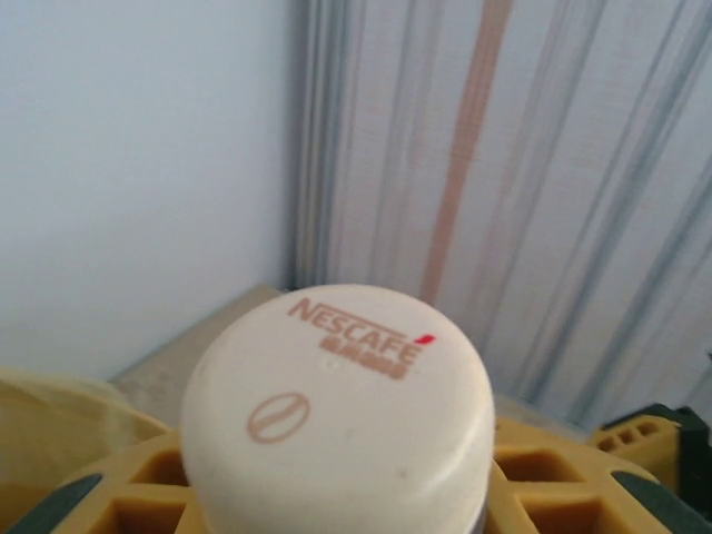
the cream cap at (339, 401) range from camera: 2.1 in
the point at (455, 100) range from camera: 24.3 in
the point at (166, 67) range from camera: 21.4 in
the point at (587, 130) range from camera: 21.5 in
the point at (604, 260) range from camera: 23.5 in
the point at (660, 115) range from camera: 19.8 in
